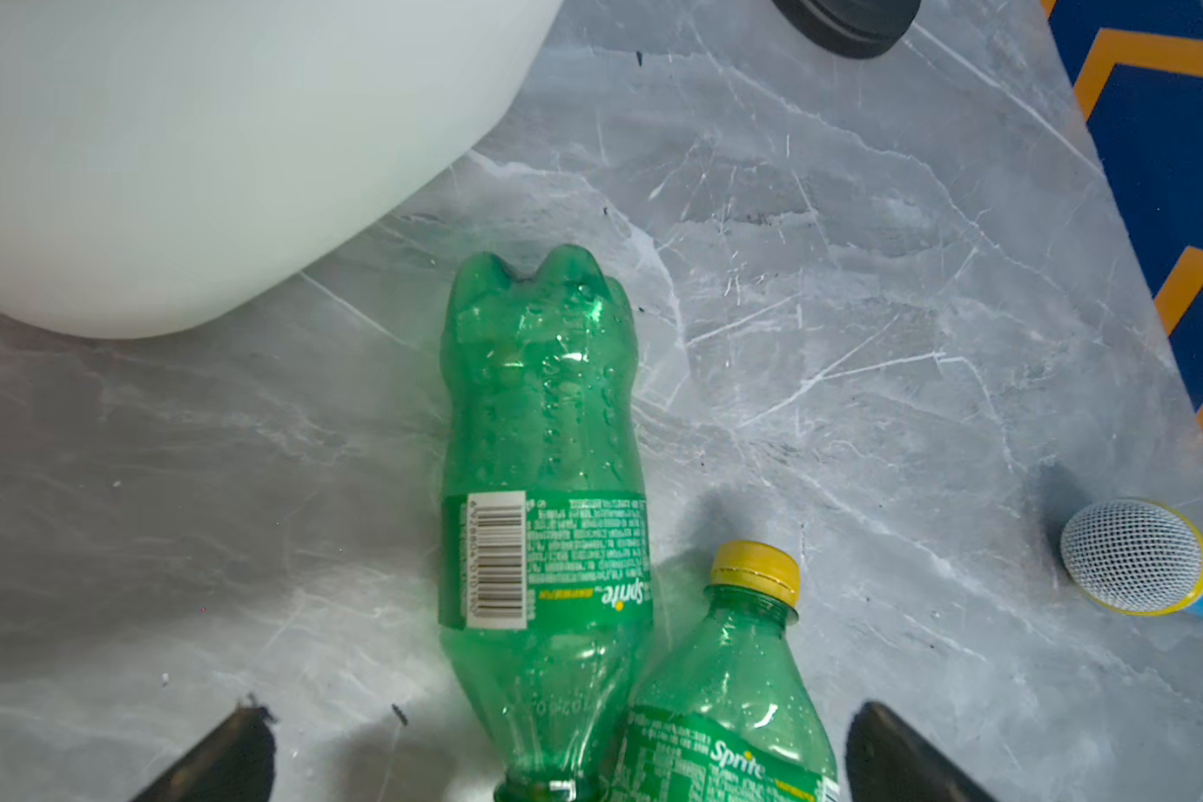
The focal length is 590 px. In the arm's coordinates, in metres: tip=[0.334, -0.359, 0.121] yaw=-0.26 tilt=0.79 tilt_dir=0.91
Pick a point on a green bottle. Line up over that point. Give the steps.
Green bottle: at (545, 580)
Spot straight below the gripper: (466, 678)
Error right in the picture ≈ 0.014 m
Error up in the picture ≈ 0.024 m
Picture right, in the arm's axes = (cos(yaw), sin(yaw)) = (cos(-0.26), sin(-0.26)) = (0.966, -0.257)
Picture up, in the arm's axes = (-sin(yaw), cos(yaw)) = (0.257, 0.966)
Move = error right * picture right + error up * picture up = 0.014 * (0.966, -0.257) + 0.024 * (0.257, 0.966) = (0.020, 0.020) m
Goal = tip + move = (0.334, -0.359) + (0.020, 0.020) = (0.354, -0.339) m
Distance to move = sqrt(0.020^2 + 0.020^2) = 0.028 m
Lined up already (within 0.02 m)? 0.028 >= 0.02, so no
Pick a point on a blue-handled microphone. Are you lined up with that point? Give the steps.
Blue-handled microphone: at (1137, 555)
Spot straight below the gripper: (466, 678)
Error right in the picture ≈ 0.306 m
Error up in the picture ≈ 0.030 m
Picture right, in the arm's axes = (cos(yaw), sin(yaw)) = (cos(-0.26), sin(-0.26)) = (0.966, -0.257)
Picture up, in the arm's axes = (-sin(yaw), cos(yaw)) = (0.257, 0.966)
Move = error right * picture right + error up * picture up = 0.306 * (0.966, -0.257) + 0.030 * (0.257, 0.966) = (0.303, -0.050) m
Goal = tip + move = (0.334, -0.359) + (0.303, -0.050) = (0.637, -0.409) m
Distance to move = sqrt(0.303^2 + (-0.050)^2) = 0.307 m
Lined up (within 0.02 m)? 0.307 >= 0.02, so no
